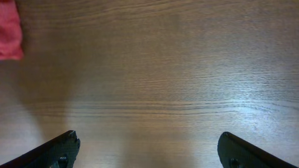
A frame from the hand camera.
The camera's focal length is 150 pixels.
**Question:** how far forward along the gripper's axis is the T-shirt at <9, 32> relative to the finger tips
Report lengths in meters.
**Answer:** 0.181

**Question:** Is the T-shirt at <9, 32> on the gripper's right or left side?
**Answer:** left

